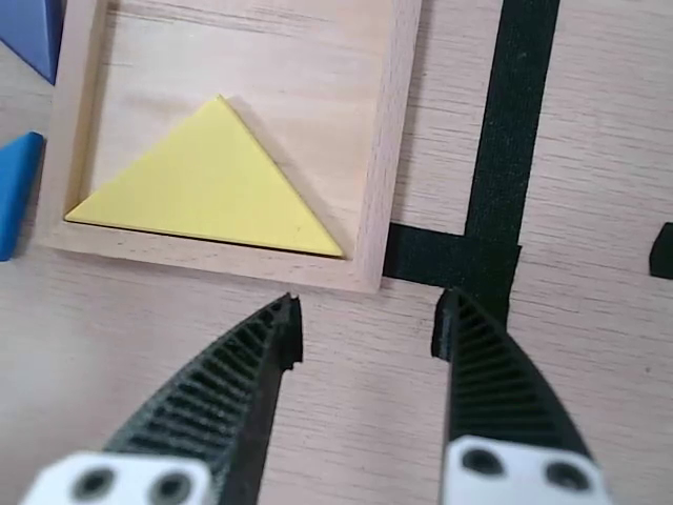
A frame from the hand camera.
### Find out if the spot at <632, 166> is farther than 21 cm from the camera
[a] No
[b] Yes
a

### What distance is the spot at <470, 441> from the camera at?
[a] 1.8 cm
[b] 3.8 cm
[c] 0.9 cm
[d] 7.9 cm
d

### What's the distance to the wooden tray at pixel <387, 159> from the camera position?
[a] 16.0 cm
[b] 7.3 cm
a

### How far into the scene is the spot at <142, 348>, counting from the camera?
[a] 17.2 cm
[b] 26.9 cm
a

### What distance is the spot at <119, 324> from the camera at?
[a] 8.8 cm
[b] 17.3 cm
b

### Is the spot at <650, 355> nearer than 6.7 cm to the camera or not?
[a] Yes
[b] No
b

